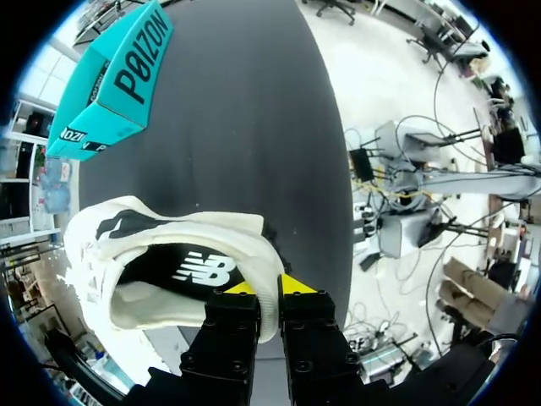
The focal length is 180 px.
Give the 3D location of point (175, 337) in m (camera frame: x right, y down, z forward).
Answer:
(-0.215, 0.291, 0.280)

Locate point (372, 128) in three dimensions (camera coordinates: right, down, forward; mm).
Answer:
(681, -534, 974)

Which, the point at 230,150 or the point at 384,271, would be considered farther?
the point at 384,271

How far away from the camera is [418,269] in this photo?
43.58 inches

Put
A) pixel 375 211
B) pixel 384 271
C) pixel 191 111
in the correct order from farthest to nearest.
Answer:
pixel 384 271, pixel 375 211, pixel 191 111

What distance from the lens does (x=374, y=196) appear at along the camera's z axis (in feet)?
3.07

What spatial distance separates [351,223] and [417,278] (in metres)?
1.55

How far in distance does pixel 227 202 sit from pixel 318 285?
22.5cm

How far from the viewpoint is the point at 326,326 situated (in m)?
0.07

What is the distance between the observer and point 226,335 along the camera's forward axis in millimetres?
62

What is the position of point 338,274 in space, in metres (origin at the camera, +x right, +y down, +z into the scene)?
(0.129, 0.127, 0.307)

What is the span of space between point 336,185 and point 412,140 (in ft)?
2.80

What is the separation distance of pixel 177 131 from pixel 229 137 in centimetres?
11.1

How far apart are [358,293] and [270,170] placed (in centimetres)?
124.5

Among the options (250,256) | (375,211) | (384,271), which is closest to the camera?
(250,256)

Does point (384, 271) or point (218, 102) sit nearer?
point (218, 102)

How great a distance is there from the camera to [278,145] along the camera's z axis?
0.29m

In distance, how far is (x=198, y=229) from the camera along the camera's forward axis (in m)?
0.10

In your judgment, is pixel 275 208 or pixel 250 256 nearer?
pixel 250 256

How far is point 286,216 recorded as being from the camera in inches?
11.78

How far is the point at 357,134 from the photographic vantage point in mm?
949

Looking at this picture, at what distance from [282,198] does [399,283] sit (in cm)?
147.7

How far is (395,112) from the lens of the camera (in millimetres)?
1046
